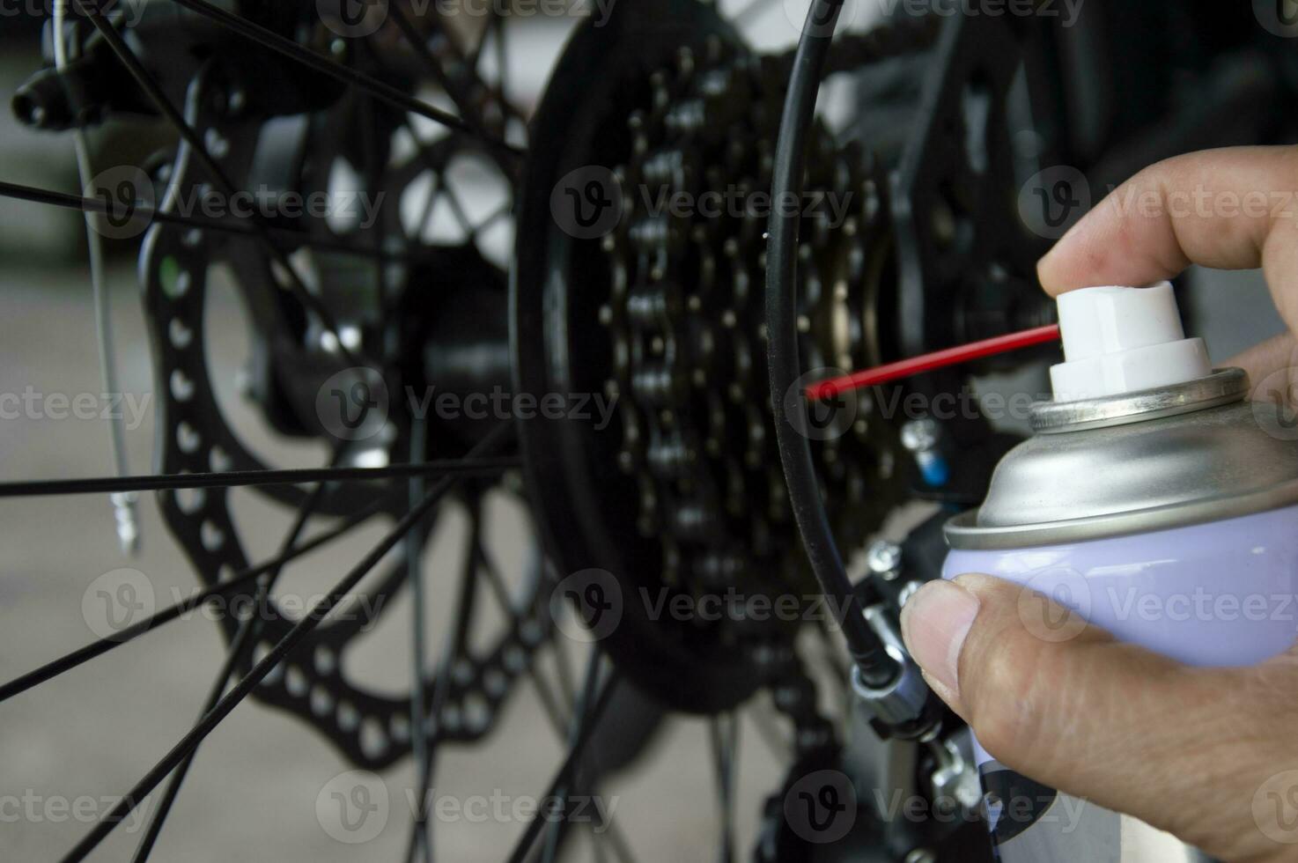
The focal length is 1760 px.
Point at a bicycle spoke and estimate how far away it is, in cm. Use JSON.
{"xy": [274, 658], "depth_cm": 32.8}
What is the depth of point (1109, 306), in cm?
27.4
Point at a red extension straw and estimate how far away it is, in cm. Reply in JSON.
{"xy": [930, 362], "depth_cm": 31.3}
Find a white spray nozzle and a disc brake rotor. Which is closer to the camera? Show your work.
White spray nozzle: at (1123, 342), depth ≈ 27.3 cm
Disc brake rotor: at (298, 391), depth ≈ 43.0 cm
Comparison: 27.3 < 43.0
Closer: white spray nozzle
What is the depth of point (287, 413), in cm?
43.6
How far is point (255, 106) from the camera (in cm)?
38.2
